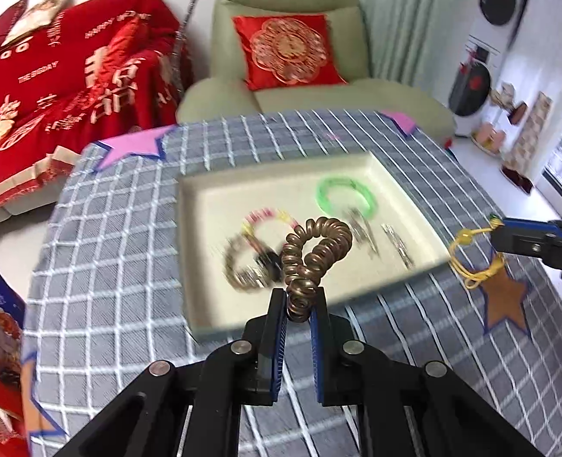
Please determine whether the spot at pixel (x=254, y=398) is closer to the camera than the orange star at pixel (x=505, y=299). yes
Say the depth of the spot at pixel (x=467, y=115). 63.4 in
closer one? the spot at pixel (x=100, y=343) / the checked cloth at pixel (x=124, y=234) the spot at pixel (x=100, y=343)
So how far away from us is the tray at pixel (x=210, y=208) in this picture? 12.9 in
